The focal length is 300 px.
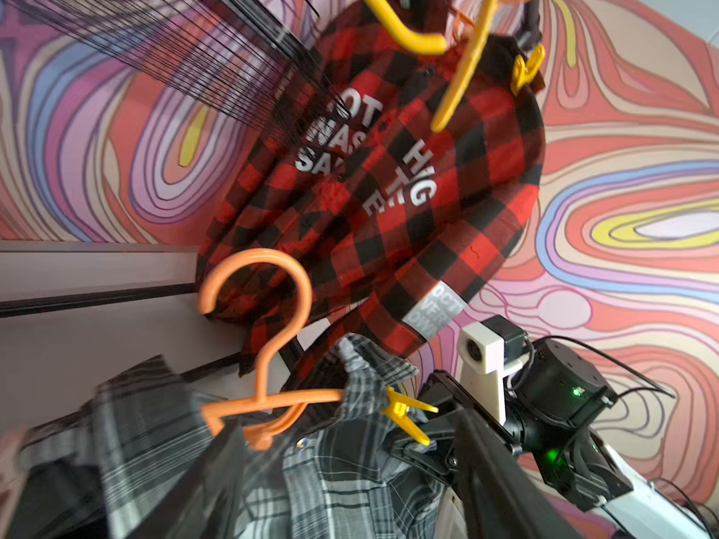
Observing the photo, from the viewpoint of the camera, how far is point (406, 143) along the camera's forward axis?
1.350 feet

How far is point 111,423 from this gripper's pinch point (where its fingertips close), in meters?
0.13

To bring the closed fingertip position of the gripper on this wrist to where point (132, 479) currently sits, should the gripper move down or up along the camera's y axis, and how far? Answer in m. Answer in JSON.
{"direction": "down", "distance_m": 0.042}

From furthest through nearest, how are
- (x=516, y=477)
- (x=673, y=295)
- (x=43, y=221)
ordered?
(x=673, y=295) → (x=43, y=221) → (x=516, y=477)

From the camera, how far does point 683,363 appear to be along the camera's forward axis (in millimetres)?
607

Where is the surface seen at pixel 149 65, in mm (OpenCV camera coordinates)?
(-288, -263, 389)

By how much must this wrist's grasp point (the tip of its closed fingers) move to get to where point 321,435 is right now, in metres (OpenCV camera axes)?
(-0.025, 0.076, 0.147)

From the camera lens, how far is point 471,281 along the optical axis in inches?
14.97

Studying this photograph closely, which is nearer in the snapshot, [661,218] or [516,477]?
[516,477]

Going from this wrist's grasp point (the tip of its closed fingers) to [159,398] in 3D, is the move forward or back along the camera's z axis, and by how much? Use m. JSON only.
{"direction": "forward", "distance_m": 0.060}

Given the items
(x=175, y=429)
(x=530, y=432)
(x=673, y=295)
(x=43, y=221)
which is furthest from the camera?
(x=673, y=295)

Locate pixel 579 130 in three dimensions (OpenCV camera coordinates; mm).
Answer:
(449, -269, 651)

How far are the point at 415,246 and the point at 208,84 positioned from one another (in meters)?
0.40

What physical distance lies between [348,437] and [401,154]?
1.094ft

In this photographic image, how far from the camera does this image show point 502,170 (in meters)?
0.36

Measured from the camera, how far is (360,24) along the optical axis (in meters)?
0.46

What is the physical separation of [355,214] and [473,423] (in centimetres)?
39.6

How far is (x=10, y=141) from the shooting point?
0.35 m

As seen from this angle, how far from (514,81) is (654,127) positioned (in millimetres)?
471

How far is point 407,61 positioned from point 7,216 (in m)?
0.62

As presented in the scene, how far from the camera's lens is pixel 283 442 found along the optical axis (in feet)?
0.71

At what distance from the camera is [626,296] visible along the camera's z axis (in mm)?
635

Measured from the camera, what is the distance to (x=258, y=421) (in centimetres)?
20.5

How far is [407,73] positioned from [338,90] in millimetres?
115

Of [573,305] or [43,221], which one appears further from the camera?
[573,305]

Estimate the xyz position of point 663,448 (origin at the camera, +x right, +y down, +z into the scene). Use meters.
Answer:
(0.584, 0.323, 0.630)

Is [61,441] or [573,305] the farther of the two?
[573,305]
